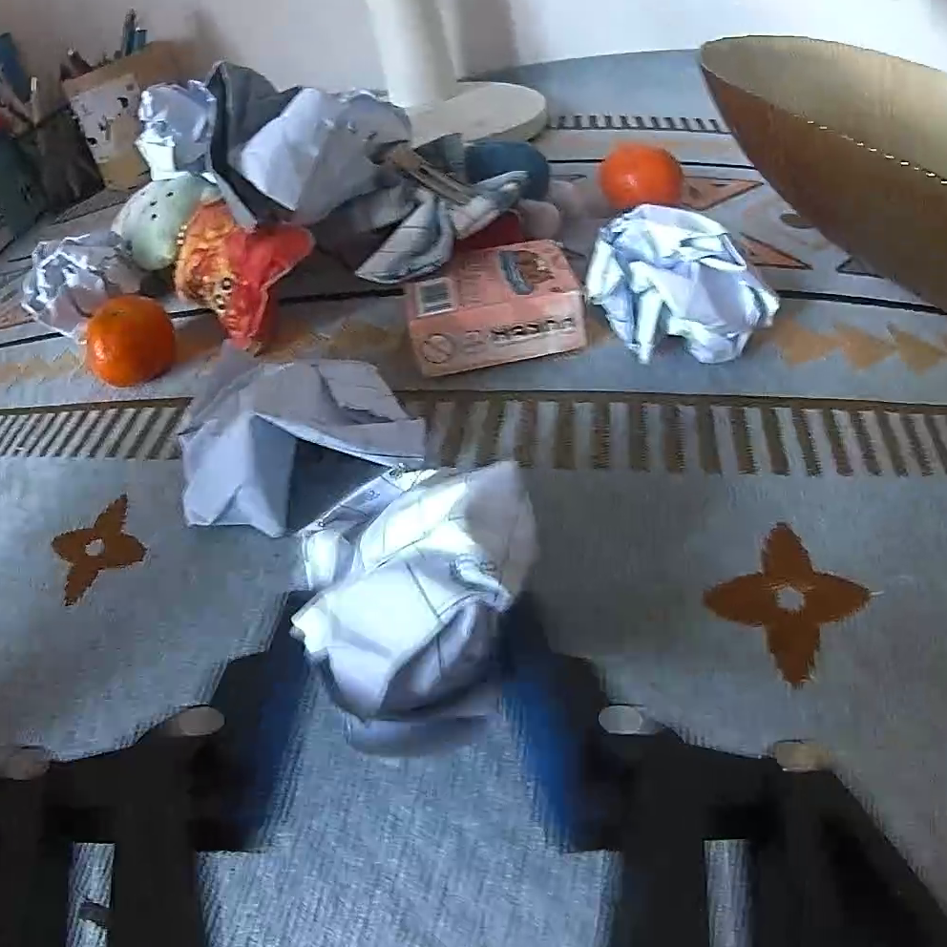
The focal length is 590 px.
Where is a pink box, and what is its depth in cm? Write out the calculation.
Position in the image: (496, 307)
Opposite edges: (407, 323), (581, 290)
Size in the image = sqrt((581 - 407)^2 + (323 - 290)^2) = 177 px
Physical size: about 5.6 cm
Distance from the camera = focal length * physical size / size in the image = 590 * 5.6 / 177 = 18.7 cm
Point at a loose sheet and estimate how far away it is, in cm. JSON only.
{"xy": [282, 451], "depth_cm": 15.0}
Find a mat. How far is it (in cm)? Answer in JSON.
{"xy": [826, 527], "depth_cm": 12.3}
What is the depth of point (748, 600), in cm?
11.8
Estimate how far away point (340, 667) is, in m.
0.09
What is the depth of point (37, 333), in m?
0.29
